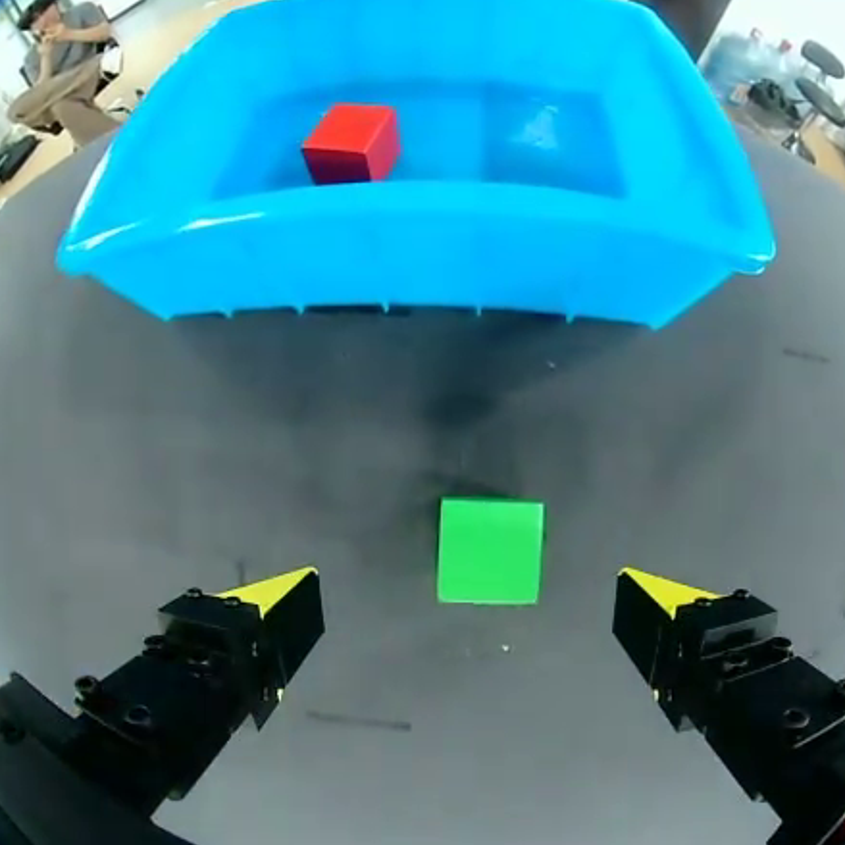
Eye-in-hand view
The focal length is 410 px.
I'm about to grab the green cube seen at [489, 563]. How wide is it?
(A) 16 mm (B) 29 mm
(B)

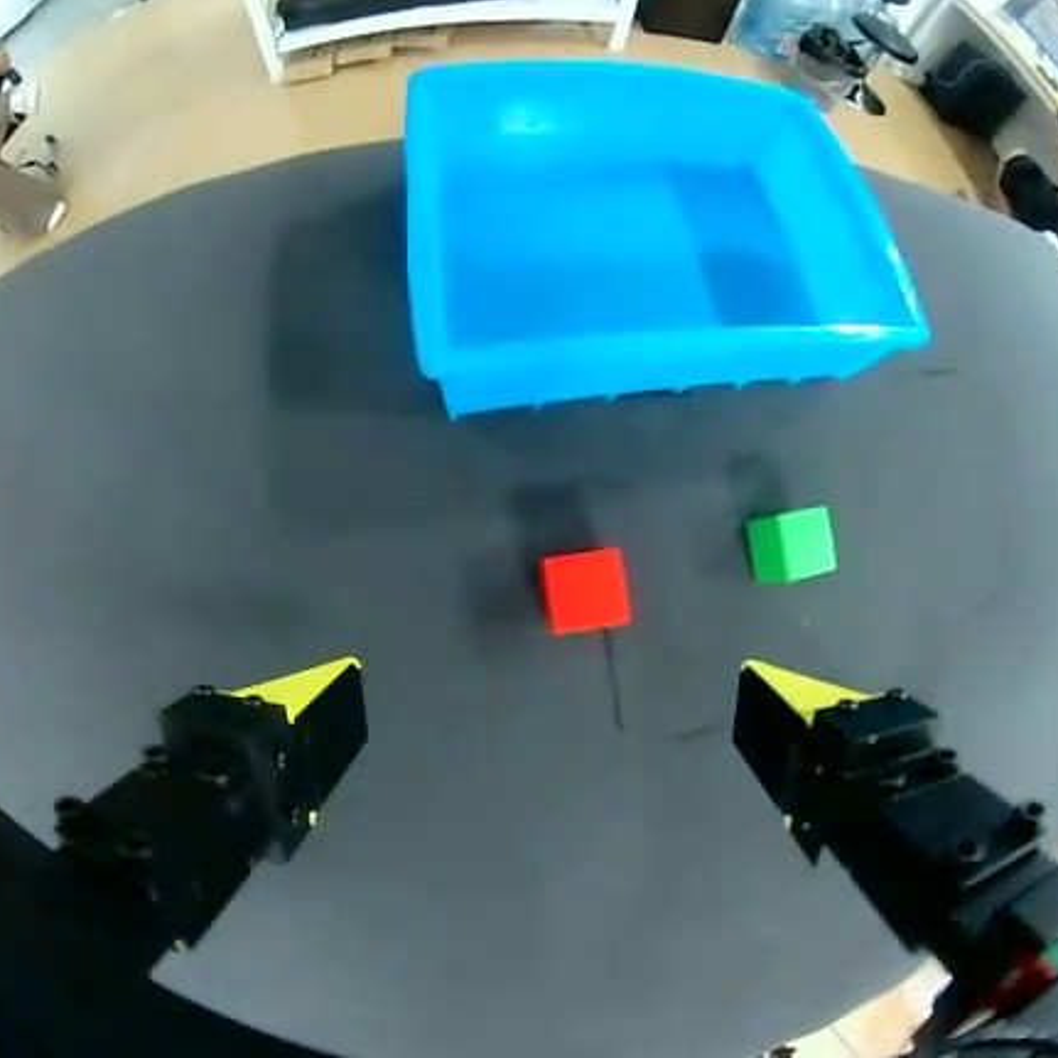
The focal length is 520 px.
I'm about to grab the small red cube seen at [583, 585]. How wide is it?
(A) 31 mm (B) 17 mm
(A)

